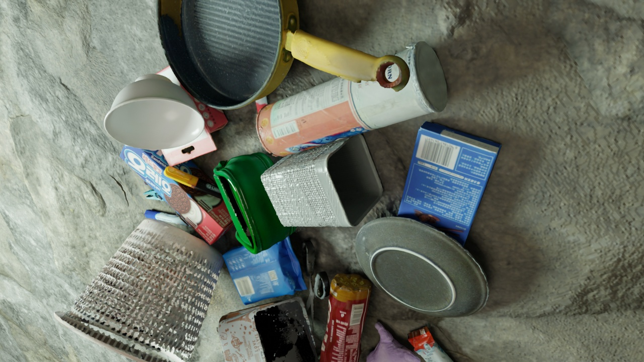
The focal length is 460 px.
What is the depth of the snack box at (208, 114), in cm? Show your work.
Edge pixels: (169, 66), (169, 165)
Actual size ≈ 14.3 cm
Apparent size = 165 - 66 = 99 px
Depth = focal length · actual size / apparent size = 460 · 14.3 / 99 = 66.4 cm
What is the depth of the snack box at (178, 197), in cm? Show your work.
Edge pixels: (124, 145), (222, 235)
Actual size ≈ 21.0 cm
Apparent size = √((222 - 124)² + (235 - 145)²) = 133 px
Depth = focal length · actual size / apparent size = 460 · 21.0 / 133 = 72.6 cm
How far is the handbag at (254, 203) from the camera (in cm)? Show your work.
Edge pixels: (235, 156), (269, 248)
Actual size ≈ 13.7 cm
Apparent size = √((269 - 235)² + (248 - 156)²) = 98 px
Depth = focal length · actual size / apparent size = 460 · 13.7 / 98 = 64.3 cm
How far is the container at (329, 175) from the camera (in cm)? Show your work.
Edge pixels: (272, 206), (377, 171)
Actual size ≈ 13.7 cm
Apparent size = √((377 - 272)² + (206 - 171)²) = 111 px
Depth = focal length · actual size / apparent size = 460 · 13.7 / 111 = 56.8 cm
